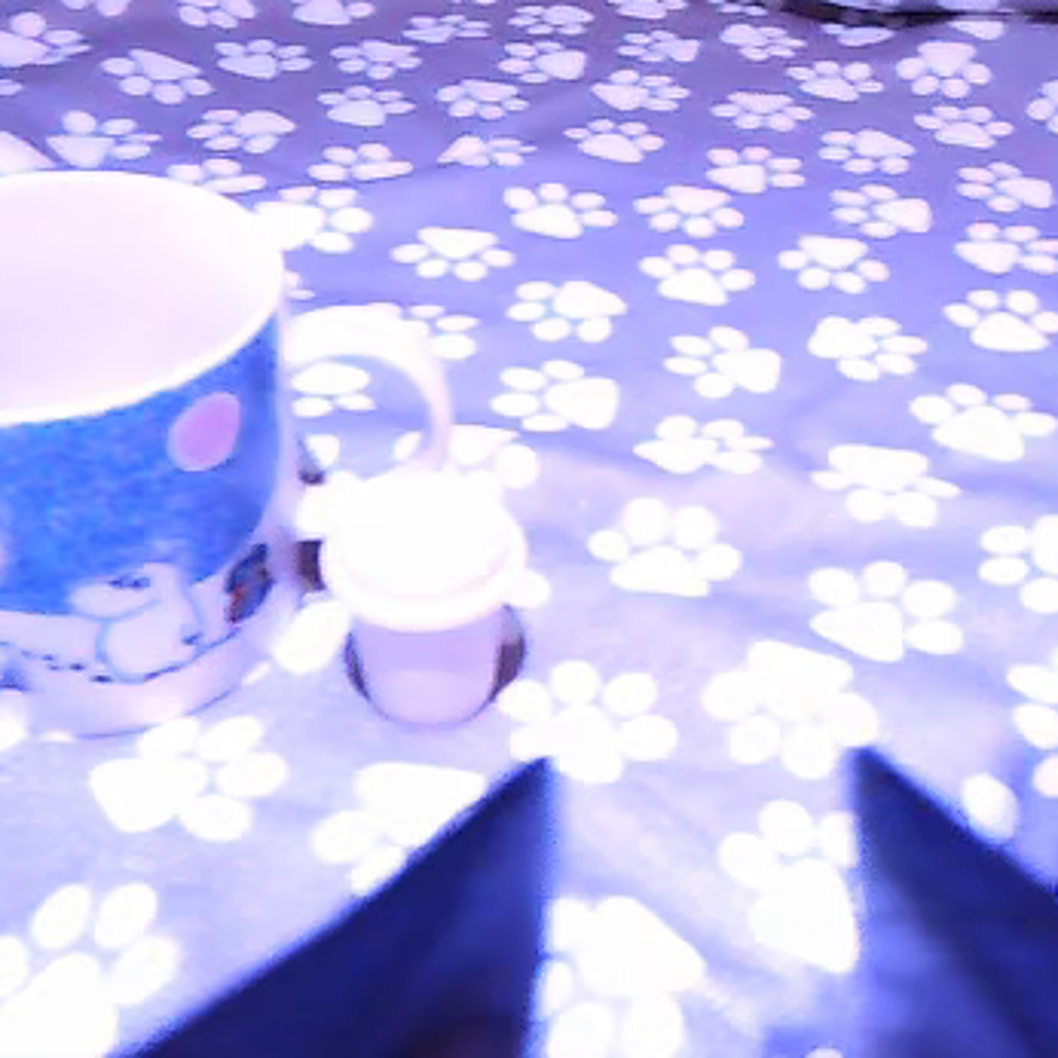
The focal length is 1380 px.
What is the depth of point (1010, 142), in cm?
48.8
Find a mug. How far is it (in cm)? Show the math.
Position in the image: (38, 362)
Edge pixels: (12, 178), (265, 649)
Size in the image = √((265 - 12)² + (649 - 178)²) = 535 px
True size ≈ 10.4 cm
Distance = focal length × true size / size in the image = 1380 × 10.4 / 535 = 26.8 cm
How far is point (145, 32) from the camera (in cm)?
50.7
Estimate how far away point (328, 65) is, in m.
0.51
